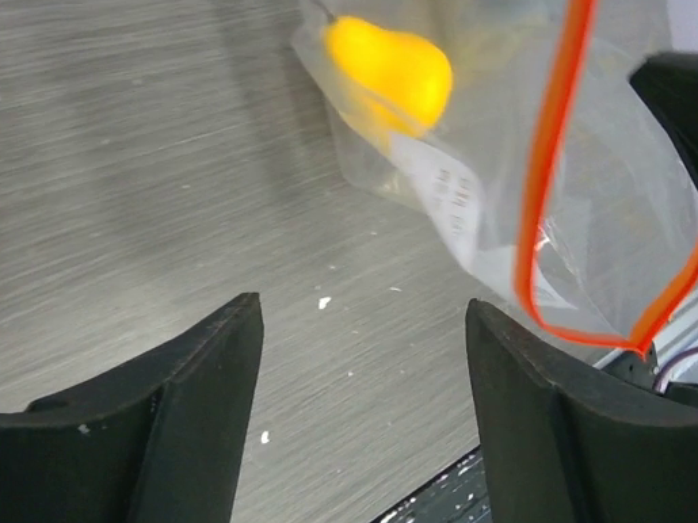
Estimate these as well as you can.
[request] Would point column 243, row 275 be more than 23 cm from the camera in this shot? (Y/N)
[reply] Y
[request] Between point column 292, row 350 and point column 217, row 263, what's the distance? Reply in plain English.
[reply] Between point column 292, row 350 and point column 217, row 263, the distance is 9 cm.
[request] Give me the depth of point column 330, row 441. Reply in plain English.
[reply] From the lens, point column 330, row 441 is about 42 cm away.
[request] Quick sanity check: point column 292, row 350 more than 90 cm out from the camera? (Y/N)
[reply] N
[request] How far does point column 217, row 263 lie from the point of view of this shot? Reply in plain English.
[reply] The camera is separated from point column 217, row 263 by 37 cm.
[request] distance camera point column 617, row 275
Reply in plain English.
[reply] The camera sees point column 617, row 275 at a depth of 58 cm.
[request] What distance separates point column 243, row 275 from point column 330, row 441? Reply in plain English.
[reply] The distance separating point column 243, row 275 and point column 330, row 441 is roughly 15 cm.
